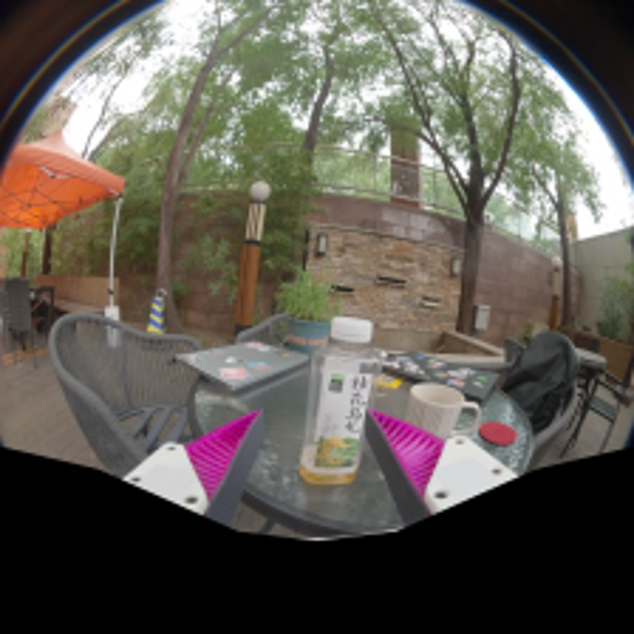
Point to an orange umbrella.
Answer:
(49, 185)

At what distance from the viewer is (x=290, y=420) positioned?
15.28 inches

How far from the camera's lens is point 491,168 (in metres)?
2.915

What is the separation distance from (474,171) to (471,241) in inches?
51.36

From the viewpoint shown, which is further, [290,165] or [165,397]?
[290,165]

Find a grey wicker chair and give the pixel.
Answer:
(120, 380)

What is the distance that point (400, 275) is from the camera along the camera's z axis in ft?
11.857

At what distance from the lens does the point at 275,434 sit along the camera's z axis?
0.341m

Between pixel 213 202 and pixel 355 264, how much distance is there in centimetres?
220.5

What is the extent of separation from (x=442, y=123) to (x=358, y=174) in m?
2.050

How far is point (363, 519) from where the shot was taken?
0.612 feet

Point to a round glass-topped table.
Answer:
(298, 499)

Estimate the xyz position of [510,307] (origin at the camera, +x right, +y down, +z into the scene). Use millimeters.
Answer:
(3691, -165, 3656)

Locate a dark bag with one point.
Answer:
[533,377]

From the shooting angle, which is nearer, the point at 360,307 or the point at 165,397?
the point at 165,397

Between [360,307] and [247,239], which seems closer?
[247,239]

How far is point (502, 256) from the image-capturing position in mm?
3544

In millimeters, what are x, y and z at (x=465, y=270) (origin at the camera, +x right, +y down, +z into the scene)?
(2443, -753, 3535)

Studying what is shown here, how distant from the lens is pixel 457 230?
358.0 centimetres

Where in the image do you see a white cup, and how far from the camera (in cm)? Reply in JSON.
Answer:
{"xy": [440, 414], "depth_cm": 29.8}

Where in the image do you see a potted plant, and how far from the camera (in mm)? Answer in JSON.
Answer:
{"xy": [307, 298], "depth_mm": 795}

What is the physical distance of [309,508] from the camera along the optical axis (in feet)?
0.655

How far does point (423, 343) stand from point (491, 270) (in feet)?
6.202
